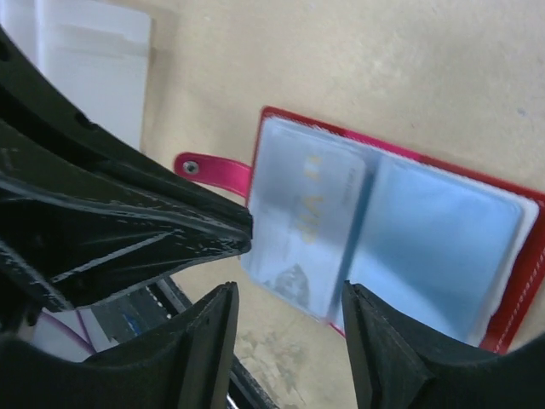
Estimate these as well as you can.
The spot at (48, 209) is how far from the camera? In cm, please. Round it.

14 centimeters, roughly.

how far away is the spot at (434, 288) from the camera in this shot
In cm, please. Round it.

Roughly 15 centimeters from the viewpoint.

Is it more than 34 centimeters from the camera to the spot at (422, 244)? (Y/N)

N

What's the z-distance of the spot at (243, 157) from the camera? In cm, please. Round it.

I'd estimate 25 centimeters.

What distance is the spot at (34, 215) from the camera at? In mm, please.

It's roughly 134 millimeters from the lens.

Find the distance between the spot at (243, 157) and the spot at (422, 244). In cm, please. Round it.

approx 13 centimeters

